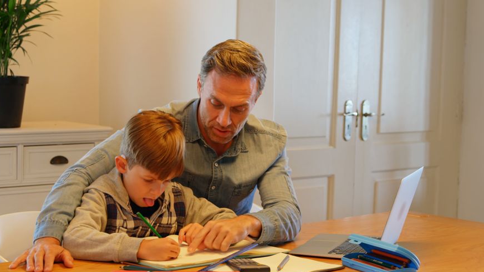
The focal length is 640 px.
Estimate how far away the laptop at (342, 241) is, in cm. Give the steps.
Edges: (292, 254), (424, 169)
True size across the line of sight ≈ 40.0 cm
Size in pixels = √((424 - 292)² + (254 - 169)²) = 157 px
Distance = focal length × true size / size in pixels = 640 × 40.0 / 157 = 163.1 cm
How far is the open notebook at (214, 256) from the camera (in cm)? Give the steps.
Edges: (138, 263), (275, 246)
True size across the line of sight ≈ 32.0 cm
Size in pixels = √((275 - 138)² + (263 - 246)²) = 138 px
Distance = focal length × true size / size in pixels = 640 × 32.0 / 138 = 148.4 cm
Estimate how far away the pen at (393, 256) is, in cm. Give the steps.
Edges: (371, 251), (409, 262)
True size across the line of sight ≈ 9.3 cm
Size in pixels = √((409 - 371)² + (262 - 251)²) = 40 px
Distance = focal length × true size / size in pixels = 640 × 9.3 / 40 = 148.8 cm
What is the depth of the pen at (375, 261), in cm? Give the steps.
Edges: (358, 256), (395, 269)
True size across the line of sight ≈ 9.3 cm
Size in pixels = √((395 - 358)² + (269 - 256)²) = 39 px
Distance = focal length × true size / size in pixels = 640 × 9.3 / 39 = 152.6 cm
